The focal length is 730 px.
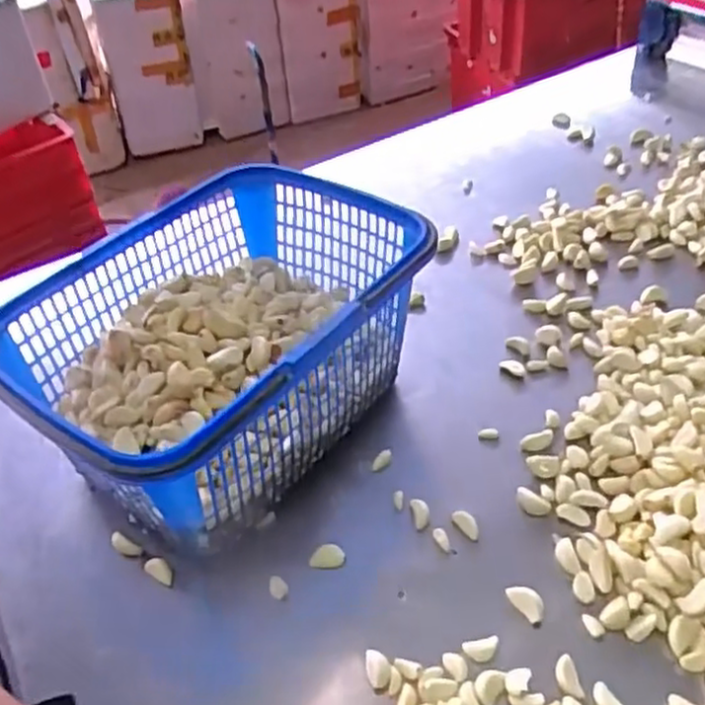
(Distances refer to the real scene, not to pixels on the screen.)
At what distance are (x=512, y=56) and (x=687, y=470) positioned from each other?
2335 mm

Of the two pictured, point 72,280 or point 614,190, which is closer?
point 72,280

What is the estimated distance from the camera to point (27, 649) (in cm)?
51.8

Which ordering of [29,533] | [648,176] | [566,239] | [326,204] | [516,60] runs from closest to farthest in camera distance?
[29,533] < [326,204] < [566,239] < [648,176] < [516,60]

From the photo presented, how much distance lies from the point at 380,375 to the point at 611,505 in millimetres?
212

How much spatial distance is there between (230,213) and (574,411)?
37.2cm

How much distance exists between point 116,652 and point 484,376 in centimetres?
39.6

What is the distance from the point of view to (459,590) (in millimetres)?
533

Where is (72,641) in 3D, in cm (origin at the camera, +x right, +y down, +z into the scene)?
(-20.4, 21.0, 52.5)

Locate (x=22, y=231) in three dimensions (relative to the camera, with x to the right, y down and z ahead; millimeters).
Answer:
(-788, -288, 1708)

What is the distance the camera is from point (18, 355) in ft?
1.87

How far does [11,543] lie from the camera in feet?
1.92

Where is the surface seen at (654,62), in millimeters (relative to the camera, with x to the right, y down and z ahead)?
(486, -468, 1195)

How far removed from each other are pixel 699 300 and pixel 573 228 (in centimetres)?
17.1

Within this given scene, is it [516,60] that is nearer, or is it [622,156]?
[622,156]

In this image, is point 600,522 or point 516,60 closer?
point 600,522

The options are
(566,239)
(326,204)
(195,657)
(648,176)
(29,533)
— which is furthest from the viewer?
(648,176)

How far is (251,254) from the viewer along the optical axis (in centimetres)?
74.6

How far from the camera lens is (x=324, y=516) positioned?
598 millimetres

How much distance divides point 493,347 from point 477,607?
0.28 meters

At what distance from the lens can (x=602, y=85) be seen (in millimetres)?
1261

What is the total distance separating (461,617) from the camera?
1.695 feet

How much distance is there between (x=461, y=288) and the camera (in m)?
0.81
